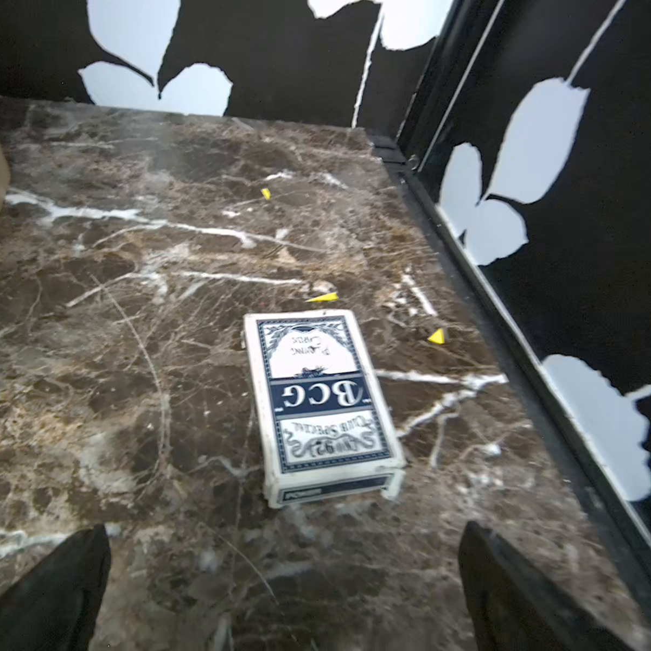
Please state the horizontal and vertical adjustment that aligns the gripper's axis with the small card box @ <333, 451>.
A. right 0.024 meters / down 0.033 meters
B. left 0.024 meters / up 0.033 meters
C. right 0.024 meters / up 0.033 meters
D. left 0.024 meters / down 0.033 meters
A
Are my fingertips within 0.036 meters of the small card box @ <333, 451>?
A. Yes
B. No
B
